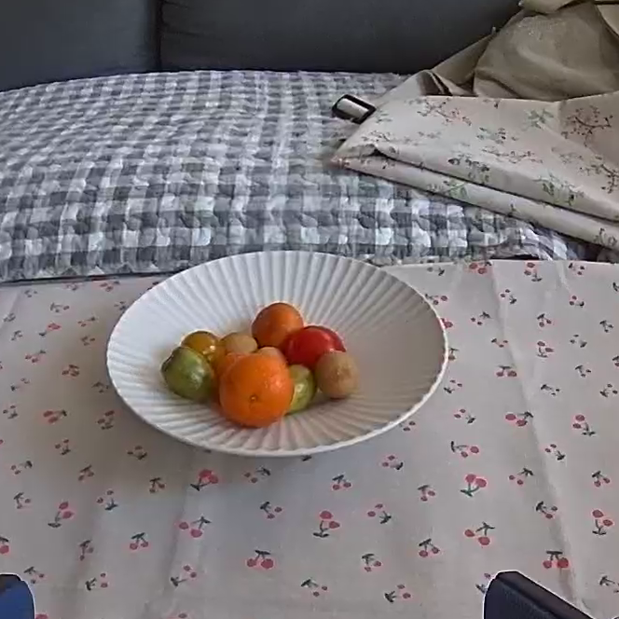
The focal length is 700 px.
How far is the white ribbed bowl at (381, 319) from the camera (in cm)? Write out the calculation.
Physical size ≈ 21.5 cm
Edge pixels: (106, 360), (449, 348)
Size in the image = sqrt((449 - 106)^2 + (360 - 348)^2) = 343 px
Distance = focal length * physical size / size in the image = 700 * 21.5 / 343 = 43.9 cm
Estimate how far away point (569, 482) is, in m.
0.377
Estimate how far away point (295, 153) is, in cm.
63.9
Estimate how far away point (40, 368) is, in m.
0.506
